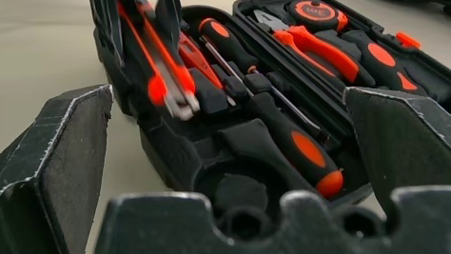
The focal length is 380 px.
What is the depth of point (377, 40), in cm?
38.3
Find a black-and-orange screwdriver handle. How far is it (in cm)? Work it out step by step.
Location: (301, 149)
Edges: (250, 98), (339, 189)
Apparent span = sqrt((339 - 250)^2 + (189 - 98)^2) = 127 px
Physical span: about 9.0 cm
Distance = focal length * physical span / apparent span = 380 * 9.0 / 127 = 26.9 cm
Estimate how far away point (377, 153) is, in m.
0.087
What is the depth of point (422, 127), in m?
0.069
